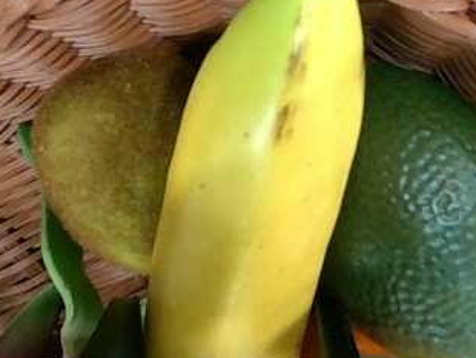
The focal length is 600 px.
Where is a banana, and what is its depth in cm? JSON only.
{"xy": [255, 198], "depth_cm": 12.0}
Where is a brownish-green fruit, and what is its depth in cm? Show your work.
Location: (111, 145)
Endpoints: (79, 243), (125, 52)
Apparent size = √((125 − 79)² + (243 − 52)²) = 196 px
Physical size ≈ 5.4 cm
Distance = focal length × physical size / apparent size = 600 × 5.4 / 196 = 16.5 cm
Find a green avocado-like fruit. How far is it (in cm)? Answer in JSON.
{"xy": [439, 215], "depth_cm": 13.7}
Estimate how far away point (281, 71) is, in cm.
11.4
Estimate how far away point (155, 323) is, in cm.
13.9
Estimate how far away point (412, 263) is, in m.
0.139
